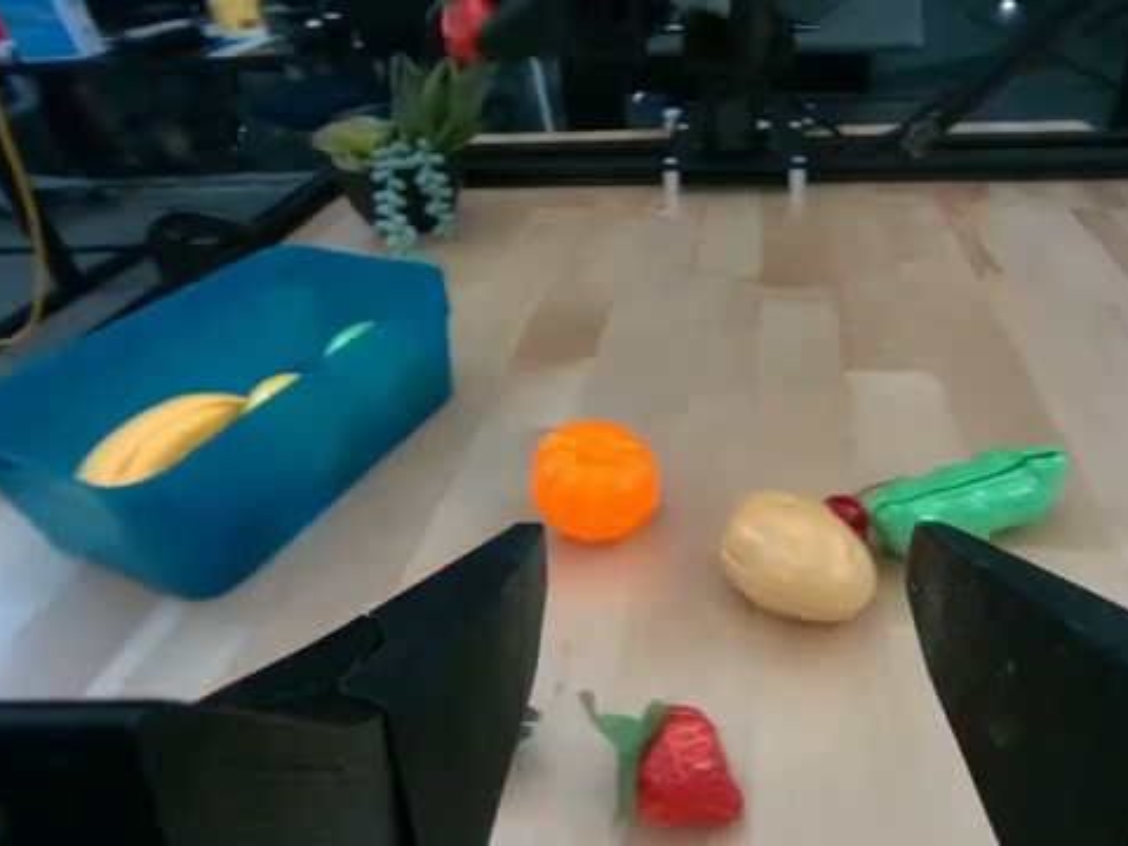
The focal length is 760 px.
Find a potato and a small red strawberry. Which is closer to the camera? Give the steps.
Potato: at (795, 555), depth ≈ 25.9 cm
Small red strawberry: at (680, 786), depth ≈ 20.6 cm
Depths: 20.6 < 25.9
Closer: small red strawberry
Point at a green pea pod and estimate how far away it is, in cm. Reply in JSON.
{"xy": [988, 494], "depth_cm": 28.6}
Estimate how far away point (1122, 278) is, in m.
0.48
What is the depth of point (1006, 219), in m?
0.56
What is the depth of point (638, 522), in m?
0.30
